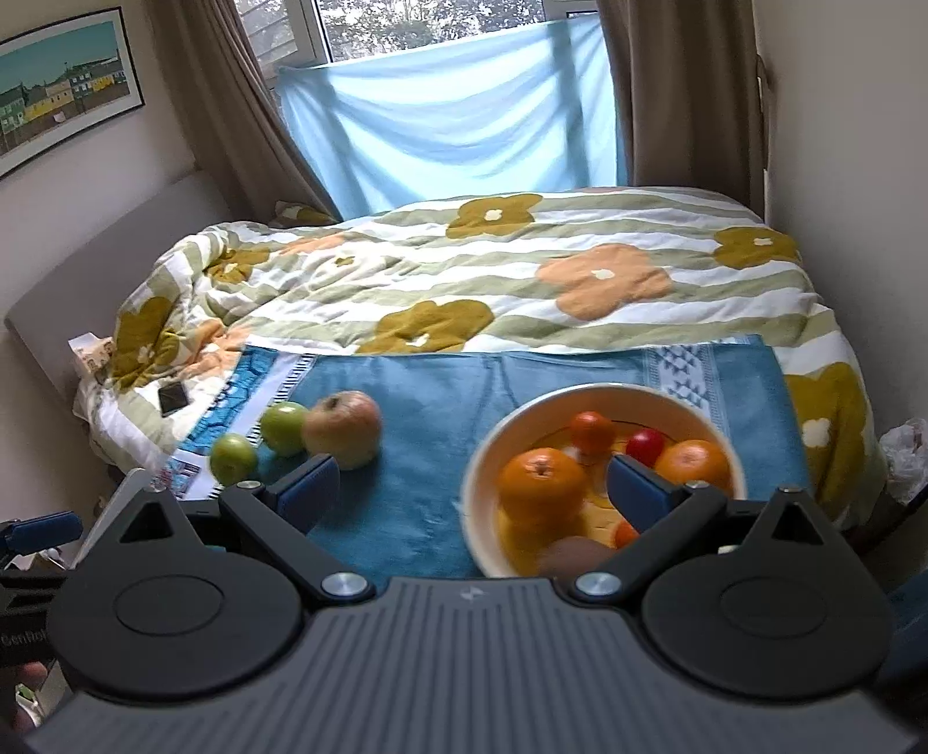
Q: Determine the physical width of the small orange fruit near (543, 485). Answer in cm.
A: 6.0 cm.
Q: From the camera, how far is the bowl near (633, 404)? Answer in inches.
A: 13.6 in.
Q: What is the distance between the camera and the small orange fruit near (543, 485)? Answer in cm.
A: 27.2 cm.
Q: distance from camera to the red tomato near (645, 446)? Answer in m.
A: 0.303 m.
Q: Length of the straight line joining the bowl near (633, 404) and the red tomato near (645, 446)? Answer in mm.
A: 50 mm.
